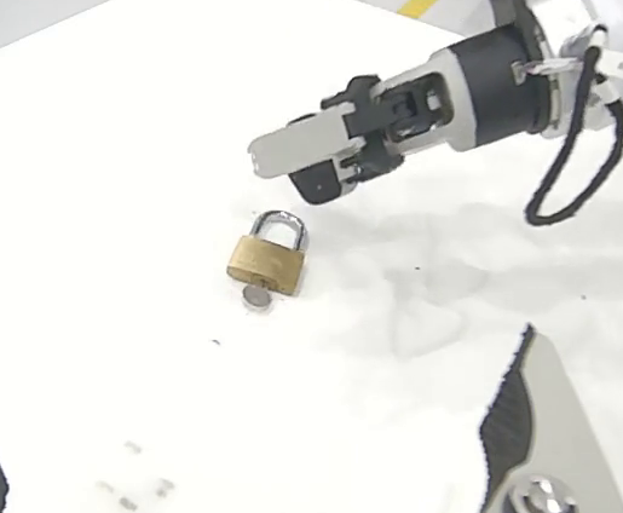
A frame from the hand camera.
Between the spot at (x=40, y=339) and the spot at (x=15, y=215), the one more in the foreground is the spot at (x=40, y=339).
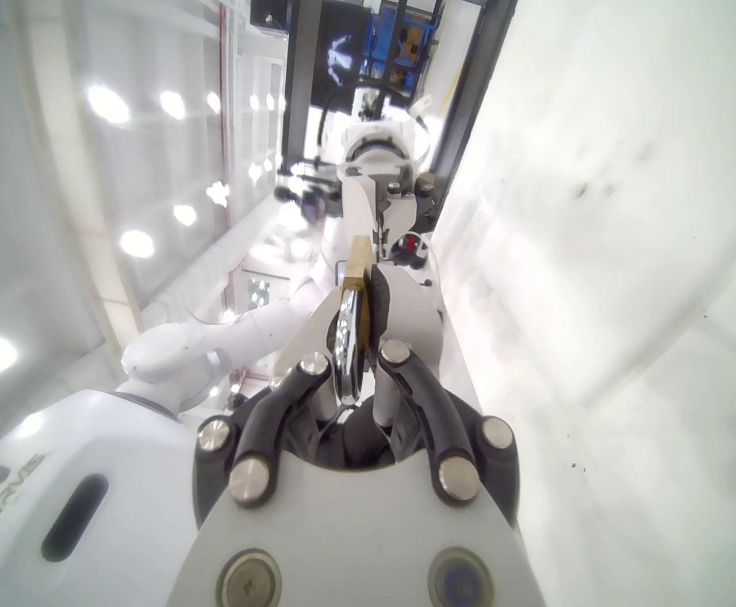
Between the chrome shackle at pixel (x=348, y=344) and the spot at (x=218, y=70), the one more in the foreground is the chrome shackle at pixel (x=348, y=344).
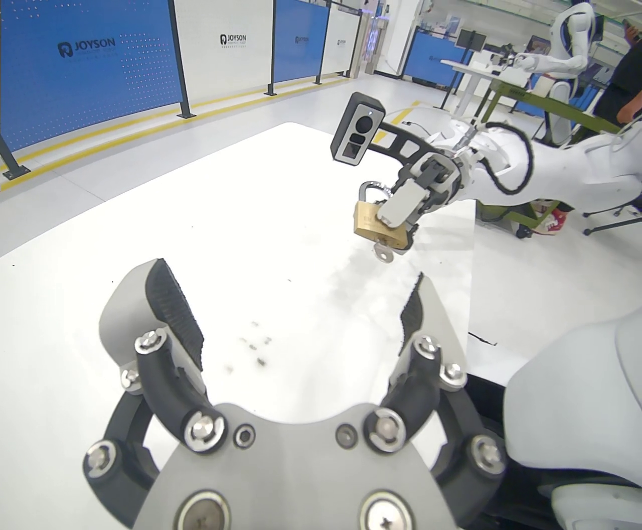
Between the table at pixel (x=150, y=225) and the spot at (x=423, y=76), the one more in the foreground is the table at pixel (x=150, y=225).
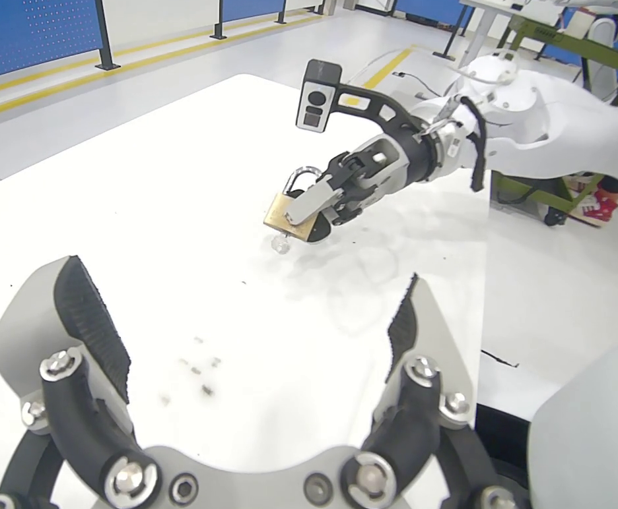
Between the spot at (x=49, y=229) and the spot at (x=521, y=202), the one more in the foreground is the spot at (x=49, y=229).
